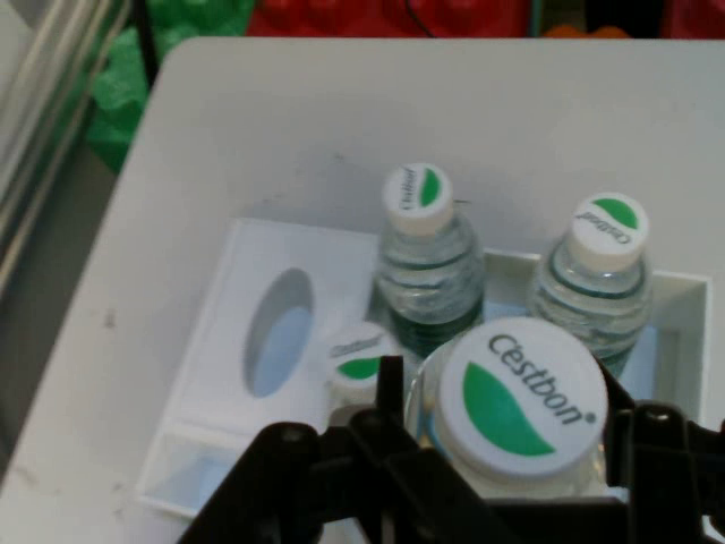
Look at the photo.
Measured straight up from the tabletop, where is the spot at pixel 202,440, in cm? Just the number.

7.9

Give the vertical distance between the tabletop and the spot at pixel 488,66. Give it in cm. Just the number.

0.0

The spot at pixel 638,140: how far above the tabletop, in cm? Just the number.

0.0

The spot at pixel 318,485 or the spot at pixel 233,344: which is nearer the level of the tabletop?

spot at pixel 233,344

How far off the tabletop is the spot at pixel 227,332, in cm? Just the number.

8.1

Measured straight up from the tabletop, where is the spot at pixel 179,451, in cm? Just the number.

6.1

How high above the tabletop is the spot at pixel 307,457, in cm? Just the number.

33.9

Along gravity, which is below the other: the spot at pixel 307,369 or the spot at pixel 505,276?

spot at pixel 505,276

